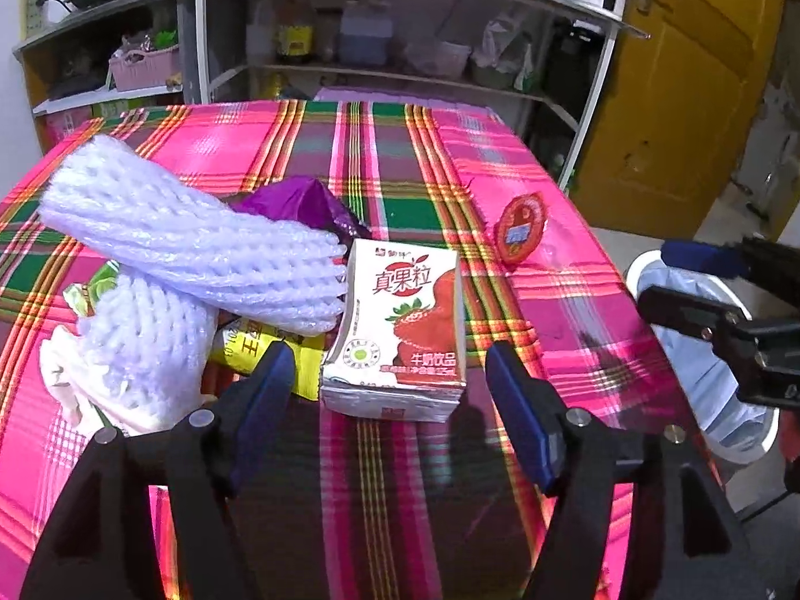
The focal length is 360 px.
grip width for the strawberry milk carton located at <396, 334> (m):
0.047
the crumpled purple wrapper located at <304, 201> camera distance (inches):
6.7
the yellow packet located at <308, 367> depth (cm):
14.3
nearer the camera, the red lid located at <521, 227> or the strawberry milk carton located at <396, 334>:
strawberry milk carton
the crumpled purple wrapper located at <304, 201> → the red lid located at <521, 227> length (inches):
4.8
